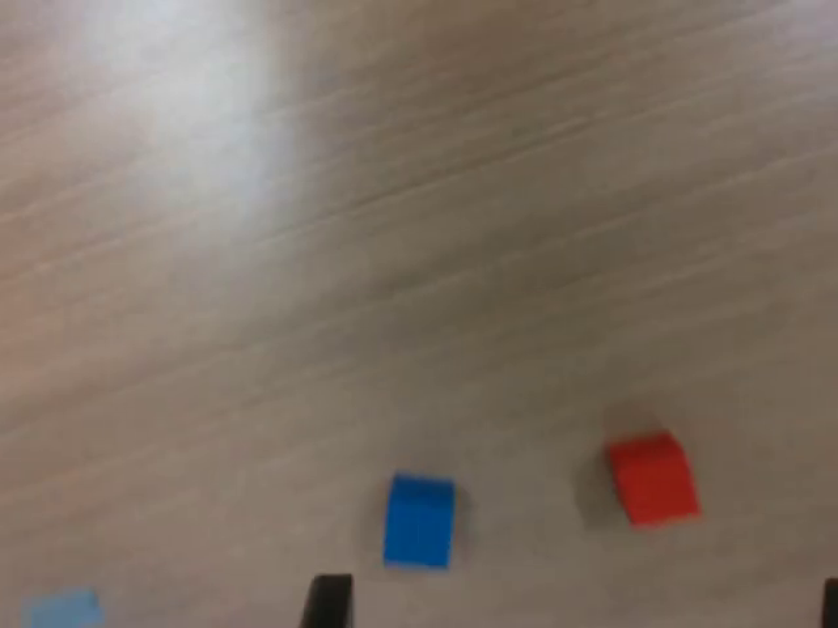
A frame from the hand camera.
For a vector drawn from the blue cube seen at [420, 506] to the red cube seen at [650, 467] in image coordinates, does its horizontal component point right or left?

right

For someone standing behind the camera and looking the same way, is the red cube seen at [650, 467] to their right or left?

right

